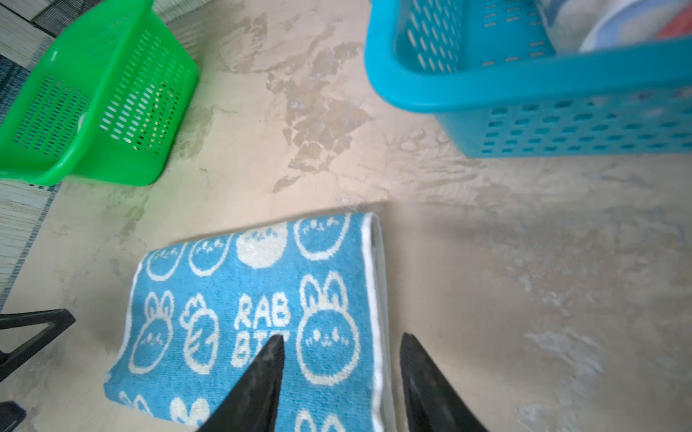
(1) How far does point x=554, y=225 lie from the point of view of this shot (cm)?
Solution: The depth is 14.6cm.
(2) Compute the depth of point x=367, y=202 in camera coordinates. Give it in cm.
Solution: Approximately 20.1cm.
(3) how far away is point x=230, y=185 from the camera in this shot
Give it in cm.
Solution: It's 27.7cm away.
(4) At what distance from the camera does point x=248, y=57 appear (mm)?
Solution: I'd estimate 338mm.
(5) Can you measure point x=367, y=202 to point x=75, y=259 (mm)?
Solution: Close to 478mm.
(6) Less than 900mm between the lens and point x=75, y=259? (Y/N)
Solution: Y
